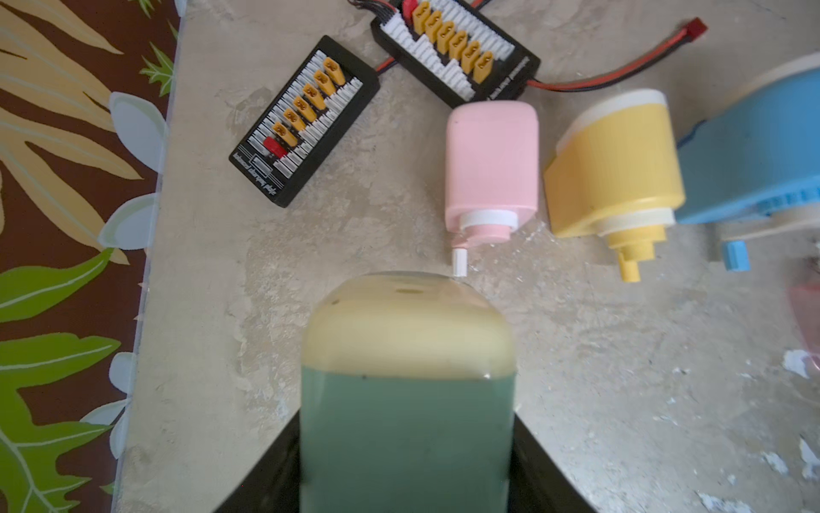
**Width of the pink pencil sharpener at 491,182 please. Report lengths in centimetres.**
Around 5.3 centimetres

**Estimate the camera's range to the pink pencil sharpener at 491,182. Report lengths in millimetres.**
Around 163 millimetres

